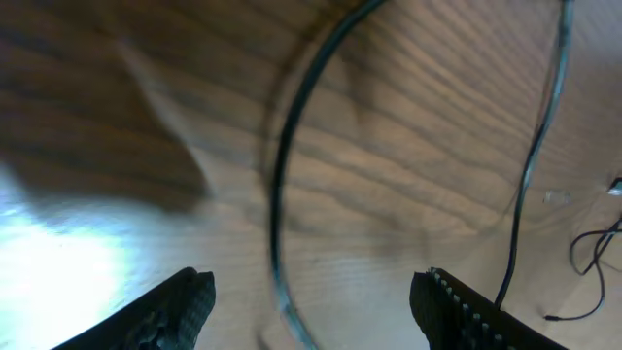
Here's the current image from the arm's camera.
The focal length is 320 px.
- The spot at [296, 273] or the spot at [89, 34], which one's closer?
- The spot at [89, 34].
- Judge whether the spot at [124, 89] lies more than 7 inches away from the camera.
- No.
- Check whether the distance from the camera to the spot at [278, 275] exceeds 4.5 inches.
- Yes.
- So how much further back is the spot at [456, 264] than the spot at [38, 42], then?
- 7.5 inches.
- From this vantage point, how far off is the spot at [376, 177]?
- 6.1 inches.
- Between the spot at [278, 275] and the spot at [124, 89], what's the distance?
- 3.9 inches.
